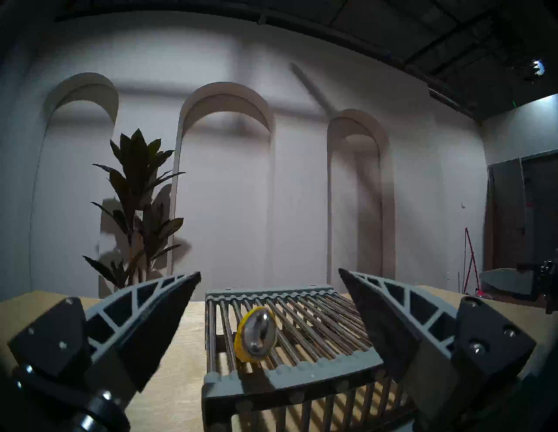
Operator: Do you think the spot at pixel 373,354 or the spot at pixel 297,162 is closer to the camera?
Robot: the spot at pixel 373,354
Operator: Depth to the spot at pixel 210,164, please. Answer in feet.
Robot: 6.0 feet
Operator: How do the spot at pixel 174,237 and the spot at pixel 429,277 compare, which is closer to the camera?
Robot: the spot at pixel 174,237
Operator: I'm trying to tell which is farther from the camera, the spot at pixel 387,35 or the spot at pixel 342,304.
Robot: the spot at pixel 387,35
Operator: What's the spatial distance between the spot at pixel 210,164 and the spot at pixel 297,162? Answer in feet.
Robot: 2.5 feet
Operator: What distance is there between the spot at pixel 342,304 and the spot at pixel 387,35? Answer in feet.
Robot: 14.3 feet
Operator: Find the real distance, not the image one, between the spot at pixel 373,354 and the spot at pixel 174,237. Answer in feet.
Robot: 5.9 feet
